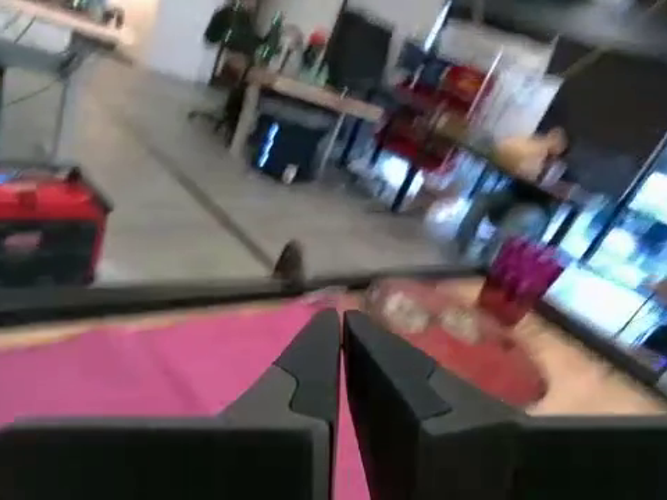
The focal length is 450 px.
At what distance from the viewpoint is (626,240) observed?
3.165 meters

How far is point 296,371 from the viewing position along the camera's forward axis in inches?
2.81

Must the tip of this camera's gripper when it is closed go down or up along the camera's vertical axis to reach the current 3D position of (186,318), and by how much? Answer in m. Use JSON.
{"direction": "down", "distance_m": 0.038}

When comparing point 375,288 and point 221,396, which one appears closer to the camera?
point 221,396

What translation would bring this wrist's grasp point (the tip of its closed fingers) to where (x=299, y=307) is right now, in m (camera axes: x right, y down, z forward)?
(-0.039, 0.038, 0.346)

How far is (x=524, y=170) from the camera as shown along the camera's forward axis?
3.389 metres

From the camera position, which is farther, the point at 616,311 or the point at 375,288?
the point at 616,311

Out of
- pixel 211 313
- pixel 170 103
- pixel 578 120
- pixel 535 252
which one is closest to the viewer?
pixel 211 313

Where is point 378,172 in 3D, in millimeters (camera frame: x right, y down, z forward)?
(422, -733, 4329)

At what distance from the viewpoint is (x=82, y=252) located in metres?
1.460

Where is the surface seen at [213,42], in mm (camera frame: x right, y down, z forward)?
(-1095, -1888, 4031)

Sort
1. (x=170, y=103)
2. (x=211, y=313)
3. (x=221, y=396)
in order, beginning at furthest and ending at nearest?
(x=170, y=103) > (x=211, y=313) > (x=221, y=396)

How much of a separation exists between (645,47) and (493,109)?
991mm

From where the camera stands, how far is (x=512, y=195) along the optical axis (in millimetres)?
3527

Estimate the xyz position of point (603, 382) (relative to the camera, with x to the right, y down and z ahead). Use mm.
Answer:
(332, 164, 569)

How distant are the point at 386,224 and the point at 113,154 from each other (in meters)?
2.004

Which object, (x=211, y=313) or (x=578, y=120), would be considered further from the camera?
(x=578, y=120)

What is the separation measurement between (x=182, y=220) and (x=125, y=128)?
1.467m

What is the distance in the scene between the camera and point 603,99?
3225 millimetres

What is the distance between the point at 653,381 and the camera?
24.83 inches

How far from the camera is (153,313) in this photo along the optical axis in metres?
0.371

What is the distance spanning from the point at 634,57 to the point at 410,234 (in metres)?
1.880

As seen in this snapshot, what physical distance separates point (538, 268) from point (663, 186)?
3.098 metres

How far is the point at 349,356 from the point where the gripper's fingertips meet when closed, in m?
0.019

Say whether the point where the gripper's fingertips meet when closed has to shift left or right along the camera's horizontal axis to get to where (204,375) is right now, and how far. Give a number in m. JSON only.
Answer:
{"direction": "left", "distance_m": 0.098}

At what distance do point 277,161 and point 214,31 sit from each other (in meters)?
1.351

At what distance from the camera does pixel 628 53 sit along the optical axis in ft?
10.308
